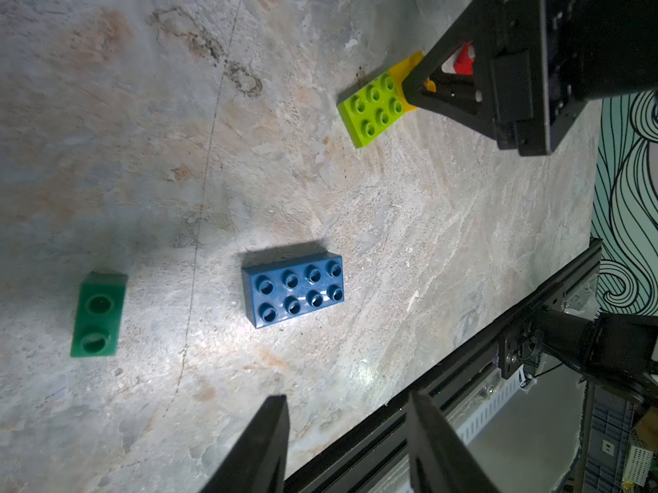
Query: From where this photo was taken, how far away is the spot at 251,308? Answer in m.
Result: 0.167 m
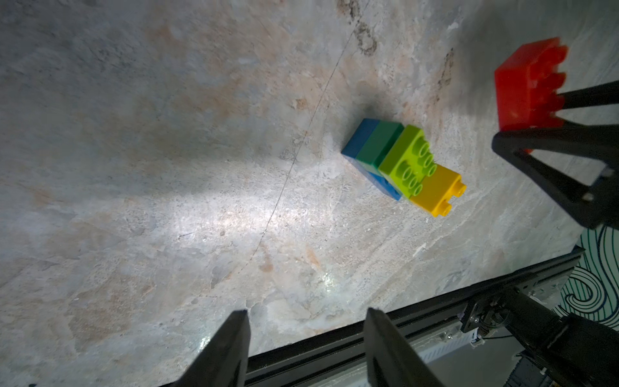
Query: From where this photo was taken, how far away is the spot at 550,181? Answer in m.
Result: 0.167 m
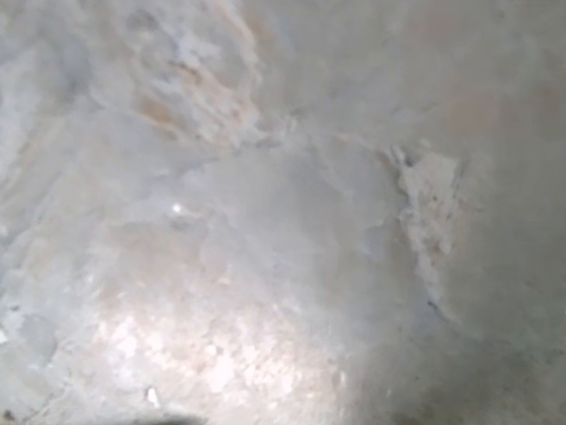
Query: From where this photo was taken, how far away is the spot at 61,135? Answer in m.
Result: 0.094 m
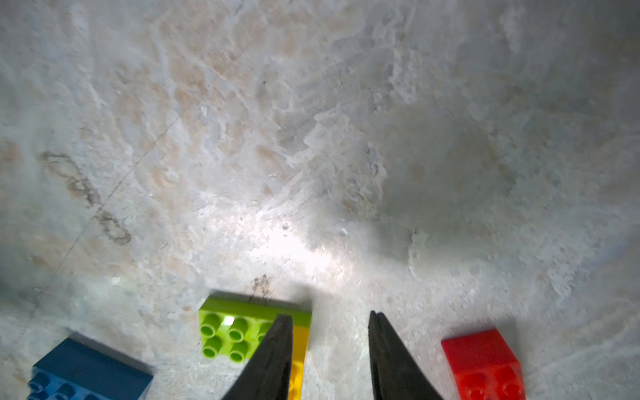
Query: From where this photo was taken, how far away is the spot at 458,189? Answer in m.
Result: 0.103 m
